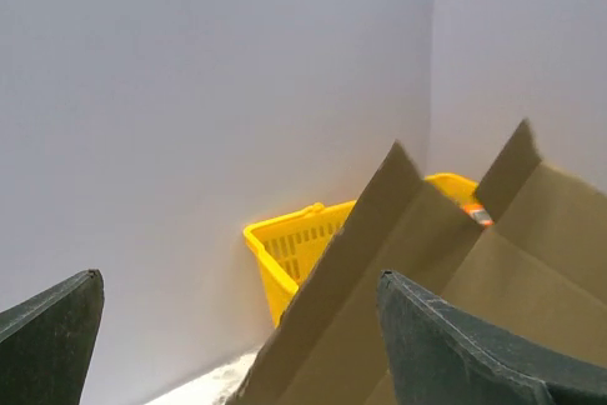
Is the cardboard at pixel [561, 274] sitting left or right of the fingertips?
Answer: That's right.
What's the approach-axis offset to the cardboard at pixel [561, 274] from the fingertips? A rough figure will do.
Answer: The cardboard at pixel [561, 274]: 10 cm.
